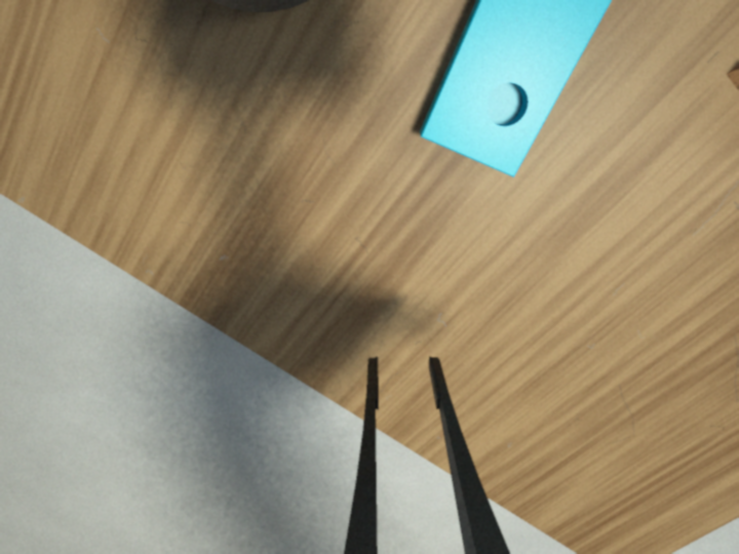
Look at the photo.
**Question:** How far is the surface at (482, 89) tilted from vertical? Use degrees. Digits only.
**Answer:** 90

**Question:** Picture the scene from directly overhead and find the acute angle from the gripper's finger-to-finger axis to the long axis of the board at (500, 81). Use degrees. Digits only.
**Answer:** 67

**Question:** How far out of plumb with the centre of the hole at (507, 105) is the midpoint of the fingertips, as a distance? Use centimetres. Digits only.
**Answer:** 9

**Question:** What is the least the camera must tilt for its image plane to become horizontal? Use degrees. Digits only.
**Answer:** 25

